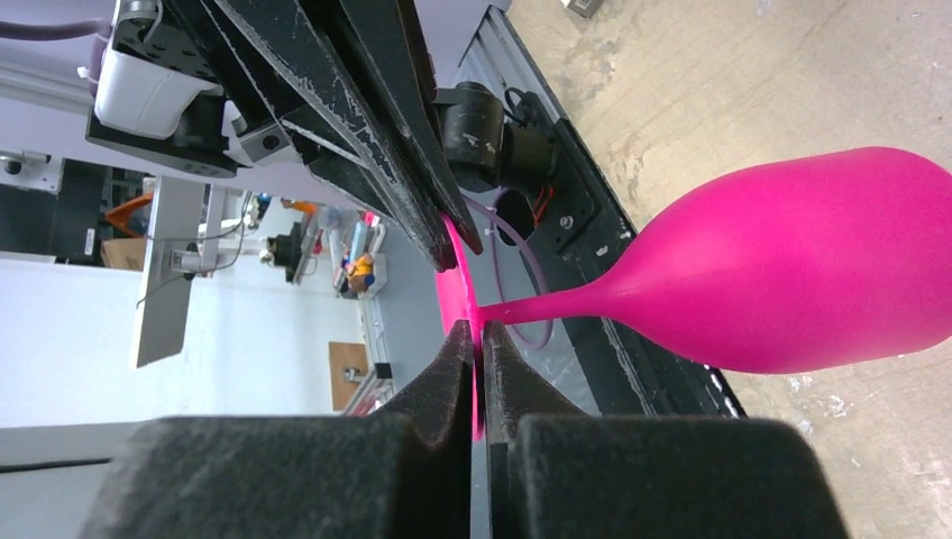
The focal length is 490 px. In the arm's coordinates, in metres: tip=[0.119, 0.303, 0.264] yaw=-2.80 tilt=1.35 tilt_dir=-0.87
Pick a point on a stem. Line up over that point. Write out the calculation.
Stem: pixel (550, 305)
Spot straight below the gripper: (852, 361)
Offset right in the image ≈ 0.004 m
Offset up in the image ≈ 0.008 m
Image right, in the arm's axes = (cos(yaw), sin(yaw)) = (cos(-2.80), sin(-2.80)) = (-0.942, -0.335)
Image up, in the arm's axes = (-sin(yaw), cos(yaw)) = (0.335, -0.942)
Move = offset right * image right + offset up * image up = 0.004 * (-0.942, -0.335) + 0.008 * (0.335, -0.942) = (-0.001, -0.009) m
Goal = tip + move = (0.119, 0.303) + (-0.001, -0.009) = (0.118, 0.294) m
Length of the move = sqrt((-0.001)^2 + (-0.009)^2) = 0.009 m
Already lined up (within 0.02 m)? 0.009 < 0.02, so yes
